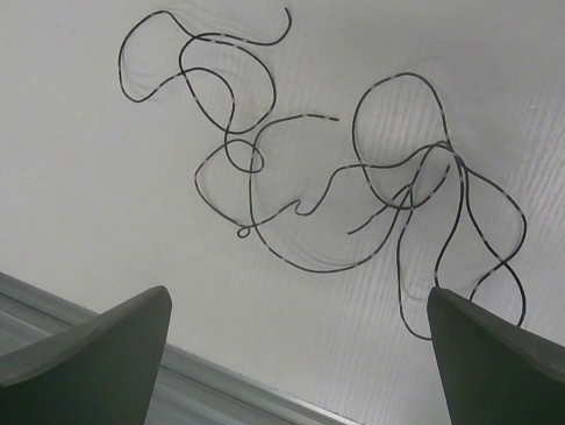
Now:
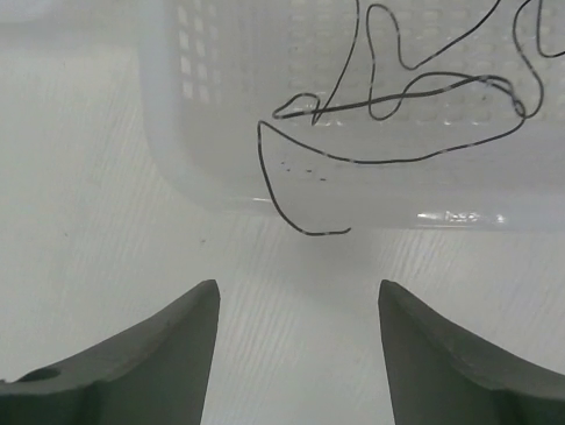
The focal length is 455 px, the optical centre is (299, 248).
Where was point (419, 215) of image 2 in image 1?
out of view
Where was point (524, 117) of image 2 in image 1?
out of view
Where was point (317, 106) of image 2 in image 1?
out of view
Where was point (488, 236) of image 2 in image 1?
out of view
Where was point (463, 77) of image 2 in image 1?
out of view
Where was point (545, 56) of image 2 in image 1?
out of view
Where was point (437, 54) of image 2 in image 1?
out of view
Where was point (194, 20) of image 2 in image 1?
out of view
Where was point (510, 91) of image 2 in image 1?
out of view
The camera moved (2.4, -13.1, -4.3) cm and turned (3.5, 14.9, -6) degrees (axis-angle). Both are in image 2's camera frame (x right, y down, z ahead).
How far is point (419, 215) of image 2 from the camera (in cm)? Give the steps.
In image 1: out of view, so can't triangulate
Depth ≈ 29.1 cm
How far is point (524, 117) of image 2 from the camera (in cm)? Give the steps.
In image 1: out of view, so can't triangulate
Depth ≈ 26.9 cm
